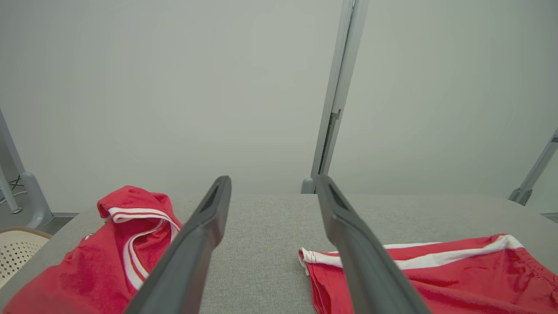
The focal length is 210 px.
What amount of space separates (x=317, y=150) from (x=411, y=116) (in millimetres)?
350

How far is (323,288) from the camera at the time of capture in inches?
9.66

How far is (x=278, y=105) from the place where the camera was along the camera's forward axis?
0.670m

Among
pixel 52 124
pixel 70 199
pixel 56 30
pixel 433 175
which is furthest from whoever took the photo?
pixel 433 175

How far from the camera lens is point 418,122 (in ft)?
2.478

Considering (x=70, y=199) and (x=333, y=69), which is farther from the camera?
(x=70, y=199)

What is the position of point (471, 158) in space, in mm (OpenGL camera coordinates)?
(797, 36, -856)

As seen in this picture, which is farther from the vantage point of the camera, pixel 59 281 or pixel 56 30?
pixel 56 30

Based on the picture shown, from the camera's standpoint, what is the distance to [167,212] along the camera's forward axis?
0.844ft

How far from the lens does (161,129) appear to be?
65.5 cm

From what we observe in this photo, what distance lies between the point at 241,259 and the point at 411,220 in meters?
0.337

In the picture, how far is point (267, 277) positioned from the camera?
272 mm

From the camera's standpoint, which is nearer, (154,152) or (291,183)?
(154,152)

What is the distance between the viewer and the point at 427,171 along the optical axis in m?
0.858

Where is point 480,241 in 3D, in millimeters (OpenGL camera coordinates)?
(301, -112, -307)

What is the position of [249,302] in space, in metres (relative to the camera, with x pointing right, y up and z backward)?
(-0.034, -0.155, -0.241)

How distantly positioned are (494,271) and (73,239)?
620 millimetres

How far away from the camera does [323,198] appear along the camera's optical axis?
0.307 feet

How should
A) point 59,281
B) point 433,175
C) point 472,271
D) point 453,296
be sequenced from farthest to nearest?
point 433,175, point 472,271, point 453,296, point 59,281

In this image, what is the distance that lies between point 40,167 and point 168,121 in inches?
18.03

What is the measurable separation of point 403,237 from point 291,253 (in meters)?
0.202

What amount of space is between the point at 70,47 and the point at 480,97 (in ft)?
4.228

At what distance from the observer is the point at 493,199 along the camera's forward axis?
56.1cm
